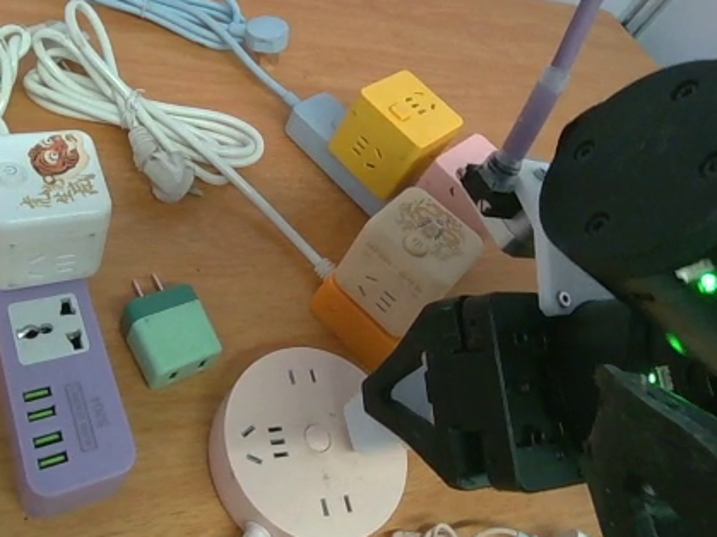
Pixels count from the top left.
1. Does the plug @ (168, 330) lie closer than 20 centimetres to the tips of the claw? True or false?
false
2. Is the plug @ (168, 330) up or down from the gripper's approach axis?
down
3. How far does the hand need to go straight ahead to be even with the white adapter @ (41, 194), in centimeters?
~20.0 centimetres
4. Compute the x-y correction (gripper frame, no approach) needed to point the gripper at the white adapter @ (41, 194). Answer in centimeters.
10.6 centimetres to the left; 7.2 centimetres down
